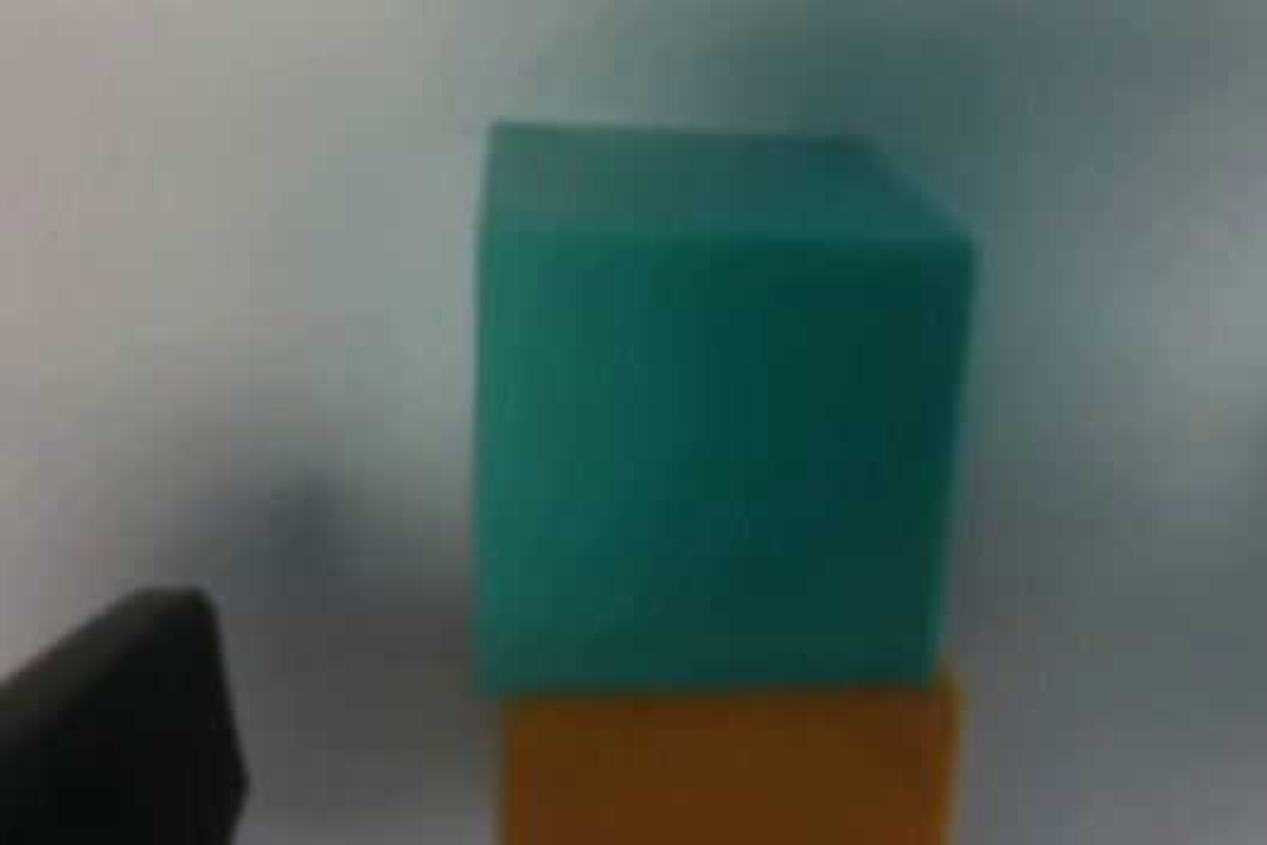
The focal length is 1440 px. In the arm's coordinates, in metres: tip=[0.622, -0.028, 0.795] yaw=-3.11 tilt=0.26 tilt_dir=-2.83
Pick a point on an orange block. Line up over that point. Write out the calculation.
Orange block: pixel (841, 766)
Where the gripper would land: (818, 648)
Offset right in the image: about 0.003 m
Offset up in the image: about -0.011 m
Image right, in the arm's axes = (cos(yaw), sin(yaw)) = (cos(-3.11), sin(-3.11)) = (-1.000, -0.032)
Image up, in the arm's axes = (-sin(yaw), cos(yaw)) = (0.032, -1.000)
Move = offset right * image right + offset up * image up = 0.003 * (-1.000, -0.032) + (-0.011) * (0.032, -1.000) = (-0.003, 0.011) m
Target = tip + move = (0.622, -0.028) + (-0.003, 0.011) = (0.619, -0.017) m
Distance to move = sqrt((-0.003)^2 + 0.011^2) = 0.011 m
Lined up already (within 0.02 m)? 0.011 < 0.02, so yes
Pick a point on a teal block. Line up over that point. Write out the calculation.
Teal block: pixel (728, 318)
Where the gripper would land: (818, 648)
Offset right in the image: about -0.006 m
Offset up in the image: about 0.029 m
Image right, in the arm's axes = (cos(yaw), sin(yaw)) = (cos(-3.11), sin(-3.11)) = (-1.000, -0.032)
Image up, in the arm's axes = (-sin(yaw), cos(yaw)) = (0.032, -1.000)
Move = offset right * image right + offset up * image up = -0.006 * (-1.000, -0.032) + 0.029 * (0.032, -1.000) = (0.007, -0.029) m
Target = tip + move = (0.622, -0.028) + (0.007, -0.029) = (0.629, -0.057) m
Distance to move = sqrt(0.007^2 + (-0.029)^2) = 0.030 m
Lined up already (within 0.02 m)? 0.030 >= 0.02, so no
